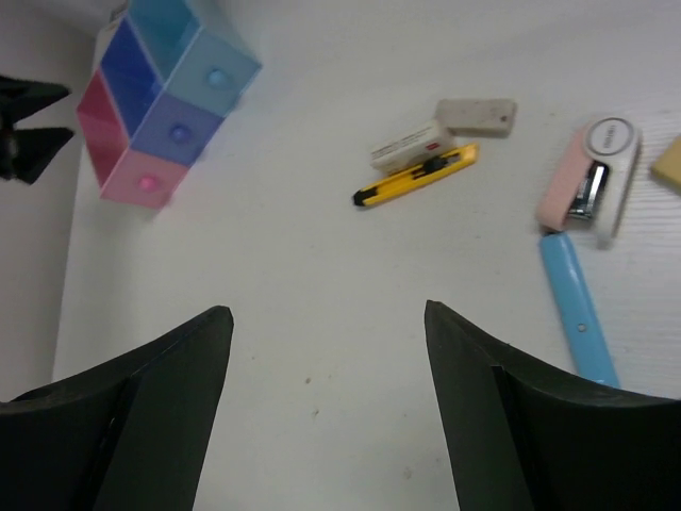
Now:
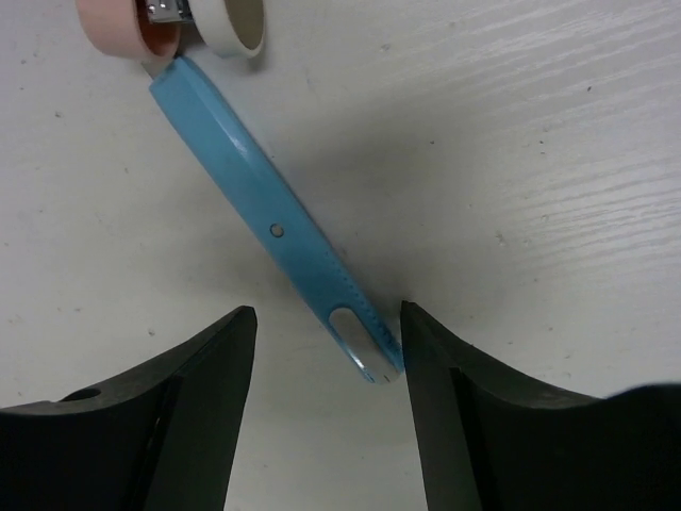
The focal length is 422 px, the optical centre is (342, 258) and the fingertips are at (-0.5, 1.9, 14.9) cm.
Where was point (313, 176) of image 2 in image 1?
[613, 309]
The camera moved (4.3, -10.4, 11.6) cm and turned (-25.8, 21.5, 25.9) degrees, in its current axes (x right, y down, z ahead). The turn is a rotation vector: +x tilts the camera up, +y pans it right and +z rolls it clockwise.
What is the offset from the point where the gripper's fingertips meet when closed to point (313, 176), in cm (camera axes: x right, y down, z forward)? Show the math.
Same point in image 1: (613, 309)
Lens distortion: small
Corrected for the turn = (613, 309) rotated by (25.8, -21.5, -25.9) degrees = (397, 38)
Shift in y = 38 - 176 = -138 px
Pixels from centre = 38 - 258 = -220 px
Depth = (focal length * move down - pixels from centre * move ahead) / shift = (422 * (-10.4) - (-220) * 11.6) / (-138) = (-4388.8 - (-2552)) / (-138) = -1836.8 / (-138) = 13.3 cm
Right of the camera = (x - centre x) * depth / focal length = (313 - 342) * 13.3 / 422 = -0.9 cm
Down from the camera = (y - centre y) * depth / focal length = (176 - 258) * 13.3 / 422 = -2.6 cm
From the fingertips = (right, down, depth) - fingertips = (-0.9, -2.6, 13.3) - (-0.5, 1.9, 14.9) = (-0.4, -4.5, -1.6) cm
Between the fingers? no
